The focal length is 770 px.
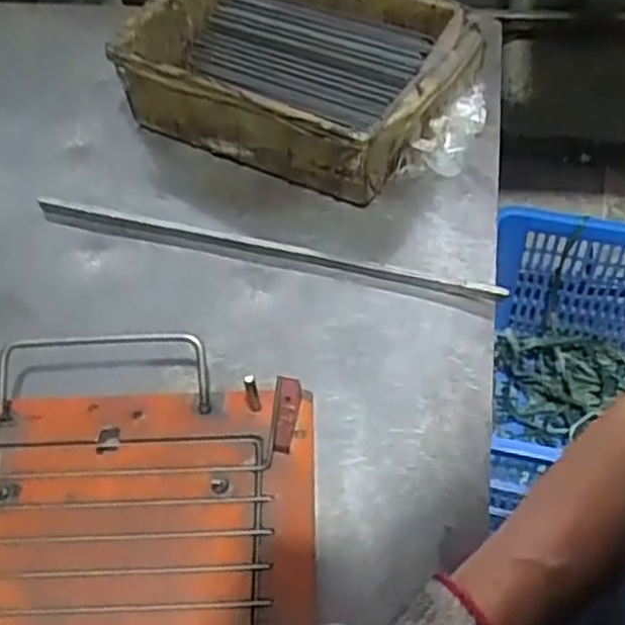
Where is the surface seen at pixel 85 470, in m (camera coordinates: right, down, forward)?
(-0.138, 0.096, 0.472)

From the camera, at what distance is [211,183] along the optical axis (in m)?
0.640

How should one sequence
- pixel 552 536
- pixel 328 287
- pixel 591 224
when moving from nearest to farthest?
pixel 552 536 < pixel 328 287 < pixel 591 224

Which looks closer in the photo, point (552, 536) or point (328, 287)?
point (552, 536)

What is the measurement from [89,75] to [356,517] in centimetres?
51.1

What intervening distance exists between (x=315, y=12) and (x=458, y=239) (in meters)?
0.262

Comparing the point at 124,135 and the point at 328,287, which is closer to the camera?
the point at 328,287

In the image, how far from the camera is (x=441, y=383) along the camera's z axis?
1.661 feet

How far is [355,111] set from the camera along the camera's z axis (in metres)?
0.644

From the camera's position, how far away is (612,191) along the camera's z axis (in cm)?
159.1

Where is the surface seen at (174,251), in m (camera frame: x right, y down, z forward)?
(-0.104, -0.046, 0.589)

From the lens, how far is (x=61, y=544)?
1.456 feet

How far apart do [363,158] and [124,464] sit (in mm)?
268

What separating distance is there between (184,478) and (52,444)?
0.090 meters

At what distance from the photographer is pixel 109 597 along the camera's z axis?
425 mm

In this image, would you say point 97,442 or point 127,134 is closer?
point 97,442

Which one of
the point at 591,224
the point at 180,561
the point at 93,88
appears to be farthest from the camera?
the point at 591,224

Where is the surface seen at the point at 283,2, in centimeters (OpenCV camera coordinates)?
(-2.6, -27.9, 70.8)

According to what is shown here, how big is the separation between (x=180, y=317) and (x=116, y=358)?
0.176 feet

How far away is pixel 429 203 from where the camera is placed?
603 millimetres

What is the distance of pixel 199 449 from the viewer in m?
0.473

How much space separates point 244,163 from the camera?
2.092 feet

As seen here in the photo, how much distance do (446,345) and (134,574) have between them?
0.815 ft
